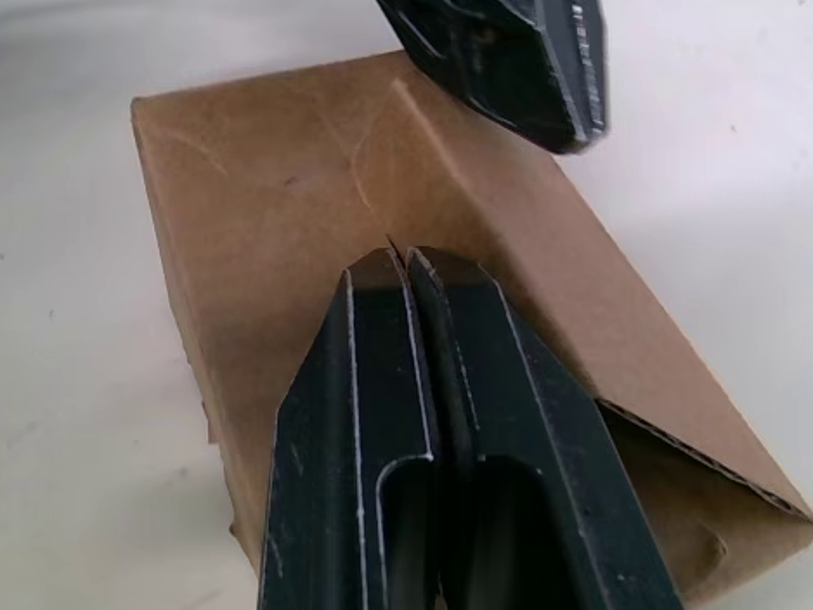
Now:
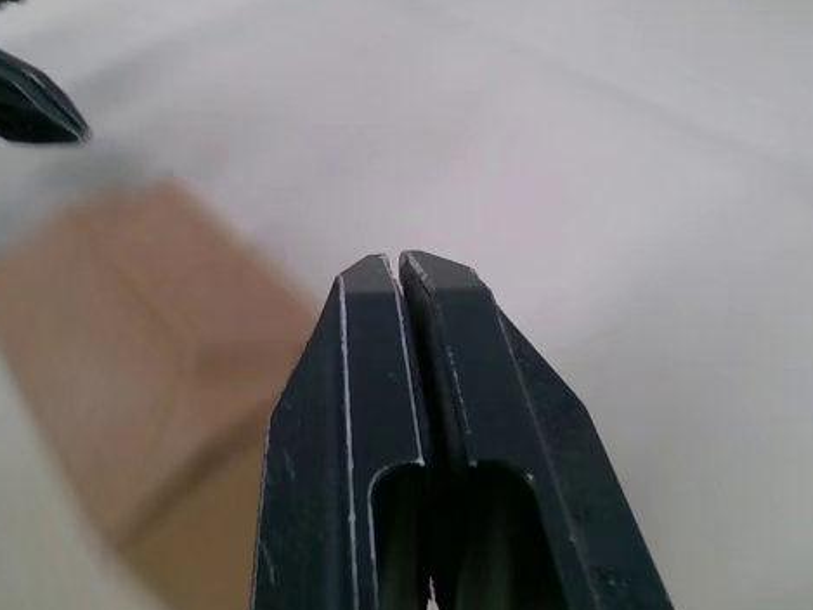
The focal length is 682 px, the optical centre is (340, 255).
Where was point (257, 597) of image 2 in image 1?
on the gripper
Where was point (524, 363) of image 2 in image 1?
on the gripper
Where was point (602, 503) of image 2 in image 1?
on the gripper
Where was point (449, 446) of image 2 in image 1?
on the gripper
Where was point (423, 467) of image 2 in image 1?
on the gripper
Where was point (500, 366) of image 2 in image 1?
on the gripper
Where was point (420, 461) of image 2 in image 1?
on the gripper
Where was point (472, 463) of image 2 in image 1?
on the gripper
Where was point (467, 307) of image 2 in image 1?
on the gripper
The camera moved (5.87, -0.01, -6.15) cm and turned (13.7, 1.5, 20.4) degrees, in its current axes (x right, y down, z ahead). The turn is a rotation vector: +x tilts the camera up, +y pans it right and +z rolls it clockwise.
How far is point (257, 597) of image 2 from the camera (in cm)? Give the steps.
Same point in image 1: it moves with the camera, so can't triangulate
Depth ≈ 5.6 cm
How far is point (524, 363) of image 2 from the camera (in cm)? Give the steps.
Same point in image 1: it moves with the camera, so can't triangulate
Depth ≈ 7.0 cm
